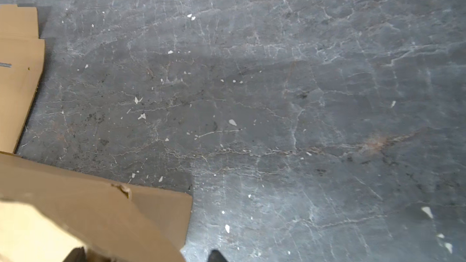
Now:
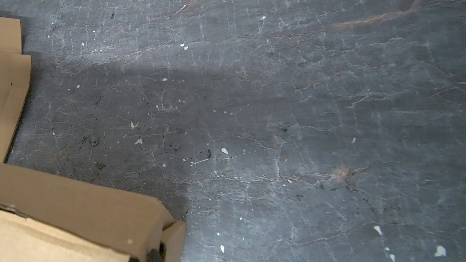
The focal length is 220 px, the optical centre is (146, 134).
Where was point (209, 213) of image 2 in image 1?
[213, 189]
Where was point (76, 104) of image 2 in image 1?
[84, 83]
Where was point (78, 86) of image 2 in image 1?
[86, 65]
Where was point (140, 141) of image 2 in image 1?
[143, 116]
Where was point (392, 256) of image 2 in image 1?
[448, 245]
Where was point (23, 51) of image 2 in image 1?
[40, 38]
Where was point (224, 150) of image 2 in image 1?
[232, 122]
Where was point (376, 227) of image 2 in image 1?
[425, 209]
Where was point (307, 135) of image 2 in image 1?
[331, 101]
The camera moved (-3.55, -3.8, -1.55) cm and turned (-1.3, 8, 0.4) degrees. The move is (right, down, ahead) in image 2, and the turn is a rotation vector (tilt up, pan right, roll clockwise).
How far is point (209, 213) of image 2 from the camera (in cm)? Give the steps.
In image 1: (213, 189)
Lens distortion: small, but non-square pixels can throw off triangulation
Depth by eye ≈ 26.1 cm
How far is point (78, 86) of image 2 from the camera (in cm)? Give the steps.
In image 1: (86, 65)
Lens distortion: small, but non-square pixels can throw off triangulation
Depth by eye ≈ 34.5 cm
